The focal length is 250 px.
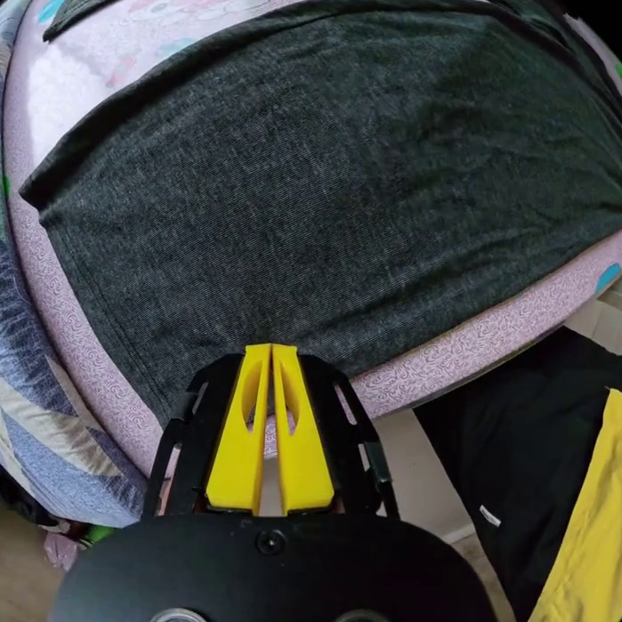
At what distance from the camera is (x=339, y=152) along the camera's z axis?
0.14m

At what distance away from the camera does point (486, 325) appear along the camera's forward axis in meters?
0.18

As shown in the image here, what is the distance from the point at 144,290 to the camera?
142 millimetres

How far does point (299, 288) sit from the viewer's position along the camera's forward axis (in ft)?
0.50

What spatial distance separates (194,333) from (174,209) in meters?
0.08

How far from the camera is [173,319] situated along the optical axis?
0.15 metres

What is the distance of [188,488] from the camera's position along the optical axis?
5.0cm

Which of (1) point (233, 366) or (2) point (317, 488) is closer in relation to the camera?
(2) point (317, 488)

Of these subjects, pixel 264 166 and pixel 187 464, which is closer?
pixel 187 464

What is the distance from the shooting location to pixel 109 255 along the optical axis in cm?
13.4

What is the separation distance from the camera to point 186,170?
0.13 metres

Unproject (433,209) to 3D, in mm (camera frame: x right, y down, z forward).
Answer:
(79, -67, 148)

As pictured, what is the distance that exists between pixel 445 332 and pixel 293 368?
0.410 feet

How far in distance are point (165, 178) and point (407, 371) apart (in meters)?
0.21

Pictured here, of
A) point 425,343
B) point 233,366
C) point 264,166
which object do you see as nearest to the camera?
point 233,366

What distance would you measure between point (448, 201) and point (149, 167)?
19.1 centimetres

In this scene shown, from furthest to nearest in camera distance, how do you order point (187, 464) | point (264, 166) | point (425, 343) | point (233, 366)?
point (425, 343) → point (264, 166) → point (233, 366) → point (187, 464)

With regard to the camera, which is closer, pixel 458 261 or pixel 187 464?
pixel 187 464

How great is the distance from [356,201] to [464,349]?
0.14 meters

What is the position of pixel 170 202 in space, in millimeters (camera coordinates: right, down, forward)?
(-83, -70, 132)

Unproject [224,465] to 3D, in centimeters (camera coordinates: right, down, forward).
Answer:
(-2.4, 4.4, 6.0)

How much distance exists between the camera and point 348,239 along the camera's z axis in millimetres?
148
